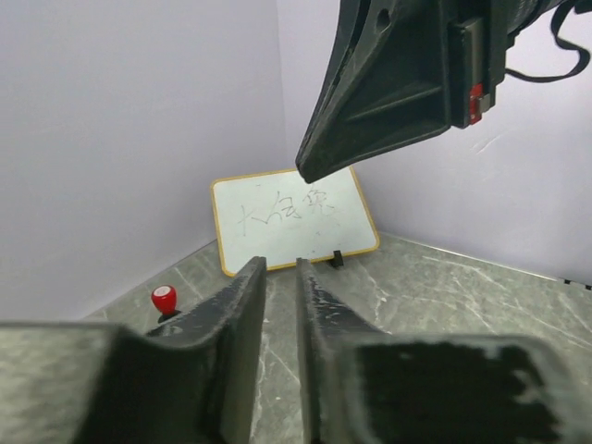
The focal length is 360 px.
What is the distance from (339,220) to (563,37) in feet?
1.47

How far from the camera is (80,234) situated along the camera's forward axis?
0.59 meters

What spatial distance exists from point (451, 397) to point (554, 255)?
76.7 centimetres

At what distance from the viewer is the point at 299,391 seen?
1.483 feet

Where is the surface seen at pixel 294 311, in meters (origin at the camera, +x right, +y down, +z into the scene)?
(-0.001, 0.140, 0.586)

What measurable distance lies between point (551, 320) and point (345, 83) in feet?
1.79

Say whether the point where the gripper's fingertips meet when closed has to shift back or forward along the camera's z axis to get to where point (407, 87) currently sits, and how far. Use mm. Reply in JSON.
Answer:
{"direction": "forward", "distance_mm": 30}

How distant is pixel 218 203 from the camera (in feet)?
2.32

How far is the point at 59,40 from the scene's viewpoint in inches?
19.55

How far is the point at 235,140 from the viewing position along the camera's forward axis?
0.80 meters

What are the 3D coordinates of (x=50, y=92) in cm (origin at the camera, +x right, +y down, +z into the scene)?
(-34.5, -18.5, 50.5)

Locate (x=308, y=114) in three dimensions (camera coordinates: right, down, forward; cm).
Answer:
(3.1, -25.8, 84.9)

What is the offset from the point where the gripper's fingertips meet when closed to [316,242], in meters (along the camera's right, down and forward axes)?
(0.039, 0.016, 0.534)

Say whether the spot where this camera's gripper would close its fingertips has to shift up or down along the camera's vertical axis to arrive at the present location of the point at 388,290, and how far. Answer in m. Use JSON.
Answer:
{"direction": "down", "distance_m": 0.094}

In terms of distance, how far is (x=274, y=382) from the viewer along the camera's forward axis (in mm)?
468

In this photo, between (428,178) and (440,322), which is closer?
(440,322)

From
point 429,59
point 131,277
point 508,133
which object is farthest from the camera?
point 131,277

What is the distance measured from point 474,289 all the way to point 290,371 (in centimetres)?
34.2

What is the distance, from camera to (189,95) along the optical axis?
67.9 cm

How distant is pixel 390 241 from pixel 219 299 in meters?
0.69

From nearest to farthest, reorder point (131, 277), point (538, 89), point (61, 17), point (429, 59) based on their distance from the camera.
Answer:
point (429, 59) < point (61, 17) < point (538, 89) < point (131, 277)

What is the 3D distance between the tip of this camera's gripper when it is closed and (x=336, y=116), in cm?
7.8

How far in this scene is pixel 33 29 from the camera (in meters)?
0.47

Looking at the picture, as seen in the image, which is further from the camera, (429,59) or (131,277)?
(131,277)

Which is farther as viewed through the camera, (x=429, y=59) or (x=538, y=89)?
(x=538, y=89)

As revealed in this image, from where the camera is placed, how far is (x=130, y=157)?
625 millimetres

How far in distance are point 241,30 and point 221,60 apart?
80 mm
